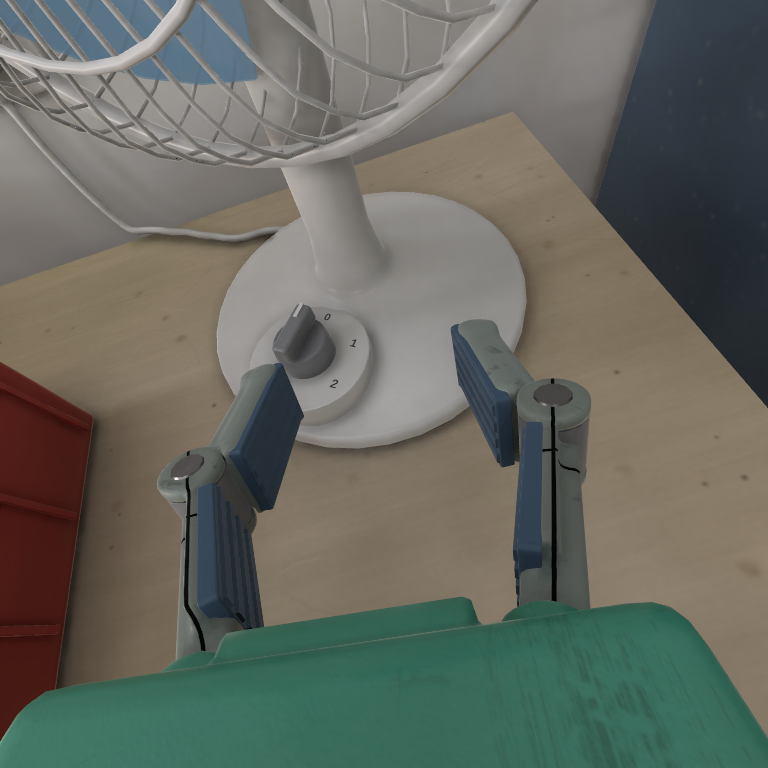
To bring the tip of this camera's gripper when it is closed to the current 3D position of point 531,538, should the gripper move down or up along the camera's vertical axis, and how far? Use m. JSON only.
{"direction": "down", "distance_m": 0.022}

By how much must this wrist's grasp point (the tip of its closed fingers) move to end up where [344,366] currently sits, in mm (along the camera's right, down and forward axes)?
(-18, -11, 93)

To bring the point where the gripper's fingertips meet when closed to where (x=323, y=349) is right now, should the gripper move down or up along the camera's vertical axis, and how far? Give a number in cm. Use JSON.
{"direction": "up", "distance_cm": 2.0}

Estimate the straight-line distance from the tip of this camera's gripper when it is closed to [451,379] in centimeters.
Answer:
10.6

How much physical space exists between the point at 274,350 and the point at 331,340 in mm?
33

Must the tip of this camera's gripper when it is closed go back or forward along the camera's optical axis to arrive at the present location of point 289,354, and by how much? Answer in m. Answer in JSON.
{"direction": "forward", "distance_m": 0.076}

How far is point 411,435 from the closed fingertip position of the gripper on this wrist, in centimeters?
10.5

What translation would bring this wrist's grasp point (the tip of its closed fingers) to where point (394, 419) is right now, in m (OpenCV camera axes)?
(0.009, 0.018, 0.095)

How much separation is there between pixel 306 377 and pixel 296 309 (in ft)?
0.118

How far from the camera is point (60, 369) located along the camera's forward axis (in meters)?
0.313

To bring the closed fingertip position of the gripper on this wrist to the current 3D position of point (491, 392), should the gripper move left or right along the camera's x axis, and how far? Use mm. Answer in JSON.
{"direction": "right", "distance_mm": 28}

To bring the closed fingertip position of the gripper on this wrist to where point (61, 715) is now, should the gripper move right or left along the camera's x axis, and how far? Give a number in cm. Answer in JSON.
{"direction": "left", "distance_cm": 3.0}

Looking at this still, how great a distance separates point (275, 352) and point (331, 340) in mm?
32

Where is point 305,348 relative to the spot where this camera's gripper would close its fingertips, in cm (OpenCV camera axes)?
(-3.7, -2.0, 8.4)

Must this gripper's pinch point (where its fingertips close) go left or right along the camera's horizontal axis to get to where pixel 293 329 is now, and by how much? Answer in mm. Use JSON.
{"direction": "left", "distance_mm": 42}

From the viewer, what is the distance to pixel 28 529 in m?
0.211

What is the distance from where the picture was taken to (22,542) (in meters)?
0.206

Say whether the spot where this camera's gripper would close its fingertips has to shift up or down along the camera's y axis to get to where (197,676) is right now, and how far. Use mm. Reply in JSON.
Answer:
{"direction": "down", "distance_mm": 29}

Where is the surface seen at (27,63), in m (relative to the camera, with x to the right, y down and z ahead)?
(-0.091, -0.082, 0.104)

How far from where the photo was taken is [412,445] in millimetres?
230
